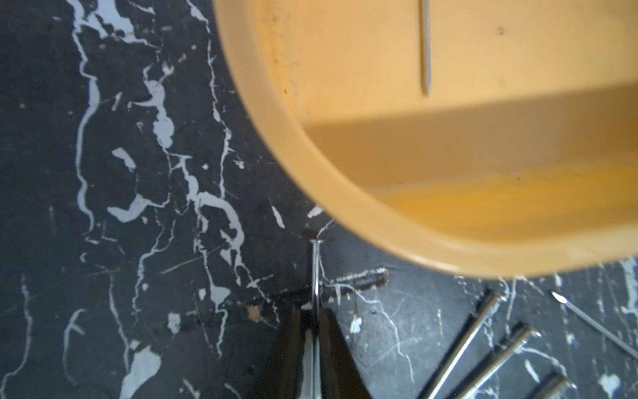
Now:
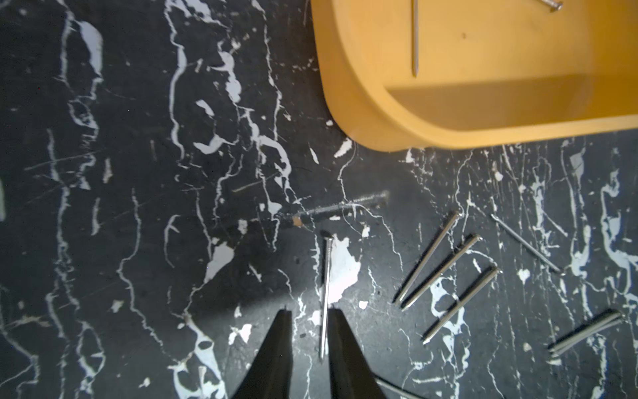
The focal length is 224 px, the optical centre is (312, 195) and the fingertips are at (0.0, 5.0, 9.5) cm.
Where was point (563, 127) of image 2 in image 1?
out of view
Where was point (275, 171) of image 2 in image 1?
[221, 241]
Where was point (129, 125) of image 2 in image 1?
[21, 188]
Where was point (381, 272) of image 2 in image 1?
[380, 384]
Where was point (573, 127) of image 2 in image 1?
out of view
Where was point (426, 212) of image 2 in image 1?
[449, 292]
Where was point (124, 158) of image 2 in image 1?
[12, 233]
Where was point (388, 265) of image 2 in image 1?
[391, 373]
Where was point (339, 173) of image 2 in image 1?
[314, 241]
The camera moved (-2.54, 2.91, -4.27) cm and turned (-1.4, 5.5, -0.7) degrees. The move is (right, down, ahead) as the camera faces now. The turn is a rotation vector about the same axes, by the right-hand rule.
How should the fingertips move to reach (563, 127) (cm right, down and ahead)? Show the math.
Same point in image 1: out of view, so can't triangulate
Depth by eye ≈ 9.2 cm
Right of the camera ≈ 10.5 cm
Down from the camera ≈ -2.6 cm
From the fingertips = (right, down, depth) − fingertips = (10.5, -2.6, 9.2) − (0.0, 5.0, 9.5) = (10.5, -7.6, -0.3) cm
Between the fingers? no
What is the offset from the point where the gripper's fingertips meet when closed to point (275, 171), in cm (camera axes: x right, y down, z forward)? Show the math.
Same point in image 1: (221, 241)
Lens distortion: small
Without the rotation = (221, 241) rotated by (1.4, -5.5, 0.7) degrees = (195, 236)
Shift in x = 195 − 275 = -80 px
Pixels from centre = 195 − 312 = -117 px
Depth = (focal length × move right − pixels from centre × move ahead) / shift = (224 × (-2.54) − (-117) × (-4.27)) / (-80) = (-568.96 − 499.59) / (-80) = -1068.55 / (-80) = 13.4 cm
Right of the camera = (x − centre x) × depth / focal length = (275 − 312) × 13.4 / 224 = -2.2 cm
Down from the camera = (y − centre y) × depth / focal length = (171 − 195) × 13.4 / 224 = -1.4 cm
From the fingertips = (right, down, depth) − fingertips = (-2.2, -1.4, 13.4) − (0.0, 5.0, 9.5) = (-2.2, -6.4, 3.9) cm
Between the fingers? no
